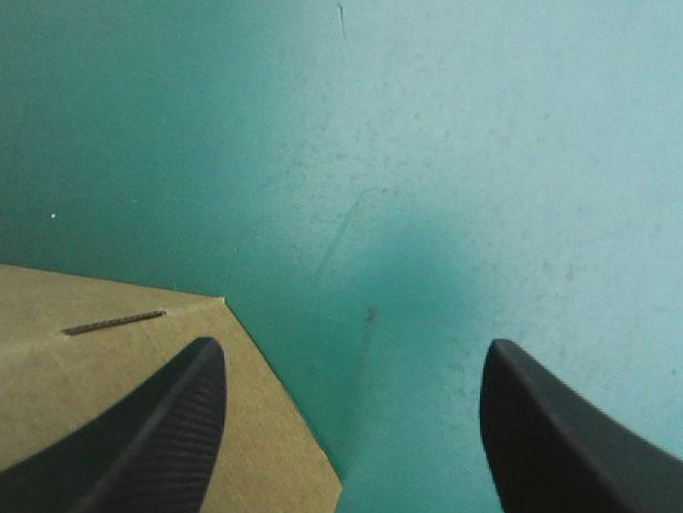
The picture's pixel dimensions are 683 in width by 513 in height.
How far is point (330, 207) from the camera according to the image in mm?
259

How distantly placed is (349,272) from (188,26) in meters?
0.141

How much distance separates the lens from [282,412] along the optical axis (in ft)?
0.813

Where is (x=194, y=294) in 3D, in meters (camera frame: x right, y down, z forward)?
(-0.070, 0.018, 0.268)

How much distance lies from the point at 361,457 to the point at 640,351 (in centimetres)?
13.2

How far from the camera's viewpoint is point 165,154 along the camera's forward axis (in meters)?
0.268

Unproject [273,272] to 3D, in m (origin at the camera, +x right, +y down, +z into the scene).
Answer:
(-0.033, 0.007, 0.264)

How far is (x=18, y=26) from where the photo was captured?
274 mm

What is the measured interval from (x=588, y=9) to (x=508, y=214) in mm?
96

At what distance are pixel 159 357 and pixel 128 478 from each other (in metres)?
0.113

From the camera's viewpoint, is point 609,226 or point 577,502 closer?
point 577,502

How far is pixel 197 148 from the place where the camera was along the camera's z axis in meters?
0.266

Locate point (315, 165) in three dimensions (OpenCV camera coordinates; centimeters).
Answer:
(-1.2, -4.3, 25.9)

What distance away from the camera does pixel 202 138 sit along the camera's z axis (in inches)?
10.44

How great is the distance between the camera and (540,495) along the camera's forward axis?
0.303ft

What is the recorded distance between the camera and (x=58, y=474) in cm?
7.2

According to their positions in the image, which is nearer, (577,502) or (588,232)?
(577,502)

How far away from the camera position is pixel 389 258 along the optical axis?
0.841ft

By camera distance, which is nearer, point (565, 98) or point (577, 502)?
point (577, 502)

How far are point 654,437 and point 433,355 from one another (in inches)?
3.92

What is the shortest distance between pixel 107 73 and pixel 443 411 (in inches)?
8.93
